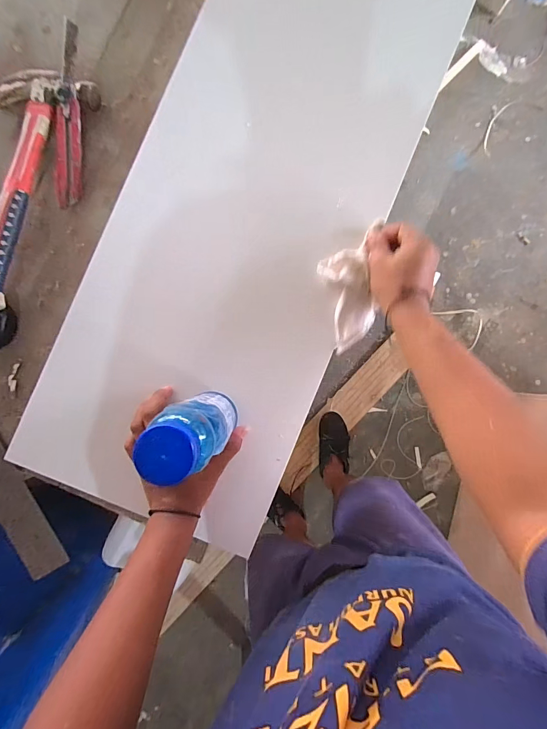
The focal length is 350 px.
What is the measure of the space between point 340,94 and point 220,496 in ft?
1.770

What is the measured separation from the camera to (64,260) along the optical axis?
0.487 m

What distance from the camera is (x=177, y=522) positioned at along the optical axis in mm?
378

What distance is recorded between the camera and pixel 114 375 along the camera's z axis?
0.430 meters

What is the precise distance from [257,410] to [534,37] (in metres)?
2.002

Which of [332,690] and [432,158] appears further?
[432,158]

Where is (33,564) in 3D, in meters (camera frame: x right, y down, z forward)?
(-0.312, 0.261, 0.457)

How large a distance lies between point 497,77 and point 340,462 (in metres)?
1.628

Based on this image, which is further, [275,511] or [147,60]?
[275,511]

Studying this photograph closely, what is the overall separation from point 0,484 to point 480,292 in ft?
4.880

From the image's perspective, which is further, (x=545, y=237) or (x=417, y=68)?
(x=545, y=237)

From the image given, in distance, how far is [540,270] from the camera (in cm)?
131.2

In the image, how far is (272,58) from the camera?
1.480 feet

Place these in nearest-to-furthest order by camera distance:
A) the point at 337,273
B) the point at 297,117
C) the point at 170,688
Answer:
the point at 337,273
the point at 297,117
the point at 170,688

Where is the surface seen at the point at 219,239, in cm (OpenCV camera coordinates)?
(-7.1, -16.3, 45.7)

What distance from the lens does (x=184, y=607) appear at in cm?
121.0

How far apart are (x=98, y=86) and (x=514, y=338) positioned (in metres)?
1.433

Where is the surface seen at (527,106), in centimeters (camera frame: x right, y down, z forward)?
(101.9, -103.5, 140.6)

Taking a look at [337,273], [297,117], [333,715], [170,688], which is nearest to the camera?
[333,715]

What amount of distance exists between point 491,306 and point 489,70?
957mm

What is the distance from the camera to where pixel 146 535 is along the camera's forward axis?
374 millimetres

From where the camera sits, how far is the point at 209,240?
45.5 cm

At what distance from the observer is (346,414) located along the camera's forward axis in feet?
4.167
